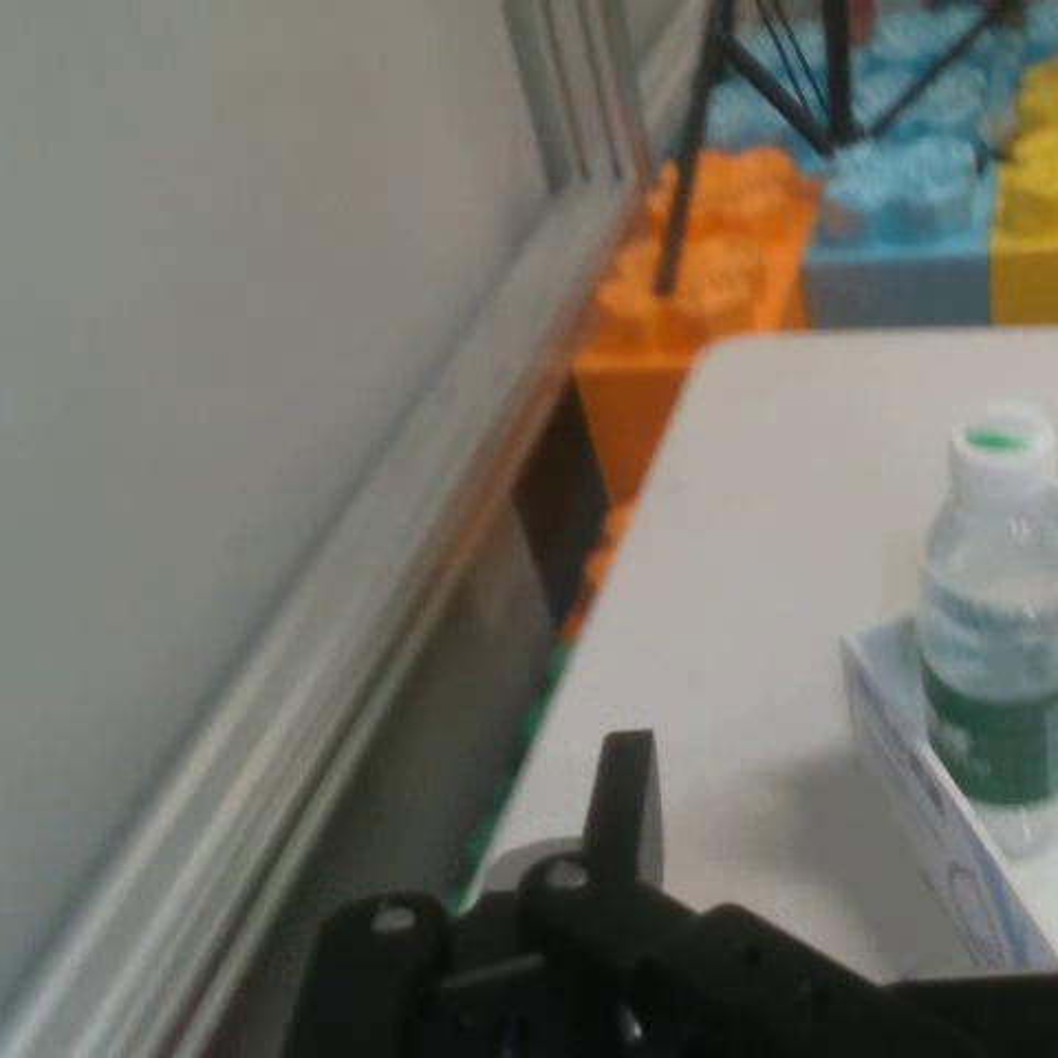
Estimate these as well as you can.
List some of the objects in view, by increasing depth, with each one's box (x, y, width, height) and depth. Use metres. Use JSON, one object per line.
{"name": "blue toy block", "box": [802, 139, 194, 189], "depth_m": 1.032}
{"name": "orange toy block", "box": [575, 148, 243, 357], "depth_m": 1.046}
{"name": "blue toy block", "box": [855, 64, 135, 86], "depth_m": 1.128}
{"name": "blue toy block", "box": [705, 79, 106, 77], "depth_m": 1.174}
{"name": "blue toy block", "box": [738, 20, 137, 75], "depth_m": 1.187}

